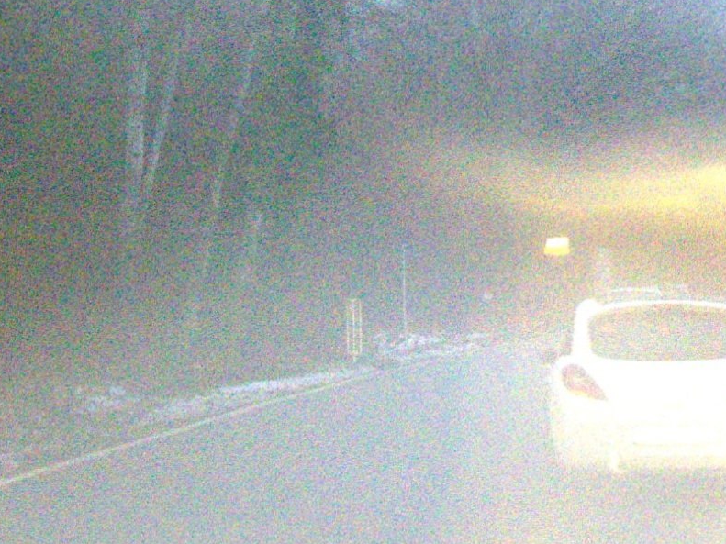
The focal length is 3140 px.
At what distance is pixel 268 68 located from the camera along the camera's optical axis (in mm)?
55784

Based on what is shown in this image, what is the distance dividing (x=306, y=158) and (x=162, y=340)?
9.07 m

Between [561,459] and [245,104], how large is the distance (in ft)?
111

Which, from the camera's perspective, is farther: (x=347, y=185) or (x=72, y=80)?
(x=347, y=185)

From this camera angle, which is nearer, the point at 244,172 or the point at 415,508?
the point at 415,508

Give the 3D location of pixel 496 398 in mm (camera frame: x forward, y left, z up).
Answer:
(22601, -956, -903)

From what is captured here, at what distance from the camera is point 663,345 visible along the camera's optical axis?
22404 millimetres

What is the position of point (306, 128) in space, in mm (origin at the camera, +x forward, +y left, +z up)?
(59966, 1082, 2713)

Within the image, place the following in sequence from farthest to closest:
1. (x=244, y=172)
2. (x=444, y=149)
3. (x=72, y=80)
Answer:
(x=444, y=149) > (x=244, y=172) > (x=72, y=80)

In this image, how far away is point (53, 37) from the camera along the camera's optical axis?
34.4m

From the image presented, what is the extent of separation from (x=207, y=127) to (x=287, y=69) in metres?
5.59

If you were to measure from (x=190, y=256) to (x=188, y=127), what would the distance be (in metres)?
2.41

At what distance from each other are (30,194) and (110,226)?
6.25 metres

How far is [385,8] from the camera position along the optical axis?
62.2 m

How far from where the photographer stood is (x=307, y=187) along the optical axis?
5994cm

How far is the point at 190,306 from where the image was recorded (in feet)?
171

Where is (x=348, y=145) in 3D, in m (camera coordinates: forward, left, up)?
(61.89, 0.29, 2.47)

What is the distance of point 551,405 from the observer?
73.8 ft

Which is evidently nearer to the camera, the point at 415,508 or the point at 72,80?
the point at 415,508

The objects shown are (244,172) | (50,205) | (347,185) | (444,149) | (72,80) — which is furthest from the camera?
(444,149)

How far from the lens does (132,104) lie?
149ft

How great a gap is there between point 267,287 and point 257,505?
38.5m

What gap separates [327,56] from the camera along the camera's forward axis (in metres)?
62.0
